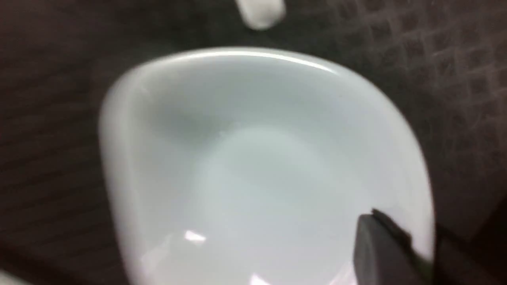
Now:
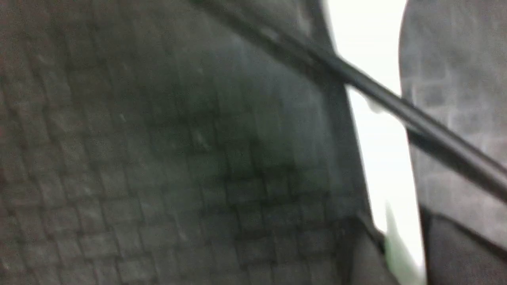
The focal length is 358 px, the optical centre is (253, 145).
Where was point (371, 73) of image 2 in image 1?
out of view
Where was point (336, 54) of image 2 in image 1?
out of view
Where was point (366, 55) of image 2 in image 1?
out of view
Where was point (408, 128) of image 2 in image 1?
out of view
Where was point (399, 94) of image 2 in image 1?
out of view
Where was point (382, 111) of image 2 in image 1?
out of view
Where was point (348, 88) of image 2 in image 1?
out of view
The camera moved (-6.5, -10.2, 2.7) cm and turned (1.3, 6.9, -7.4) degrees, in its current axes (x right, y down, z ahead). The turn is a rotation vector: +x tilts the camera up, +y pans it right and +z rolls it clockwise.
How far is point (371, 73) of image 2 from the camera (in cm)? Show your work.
In image 1: out of view, so can't triangulate
Estimated depth ≈ 11.2 cm
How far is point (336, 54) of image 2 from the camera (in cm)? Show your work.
In image 1: out of view, so can't triangulate
Estimated depth ≈ 11.1 cm
